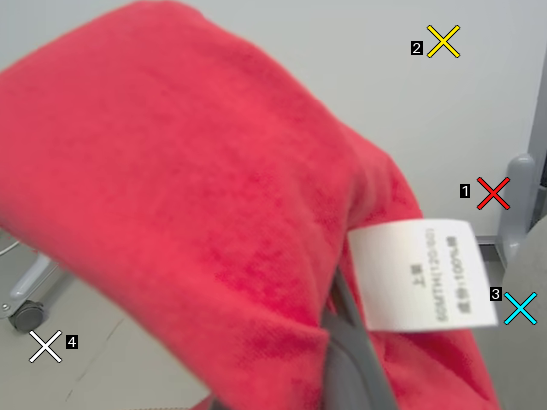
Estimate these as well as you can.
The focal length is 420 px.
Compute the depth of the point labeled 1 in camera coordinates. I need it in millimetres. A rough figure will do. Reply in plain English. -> Its depth is about 677 millimetres.
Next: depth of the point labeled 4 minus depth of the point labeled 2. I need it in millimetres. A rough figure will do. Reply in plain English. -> About 239 millimetres.
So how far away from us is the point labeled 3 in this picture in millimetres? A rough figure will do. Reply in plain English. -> Depth: 378 millimetres.
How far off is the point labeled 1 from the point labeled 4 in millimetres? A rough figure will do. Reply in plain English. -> About 870 millimetres.
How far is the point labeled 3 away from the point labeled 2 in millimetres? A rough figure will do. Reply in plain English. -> My estimate is 374 millimetres.
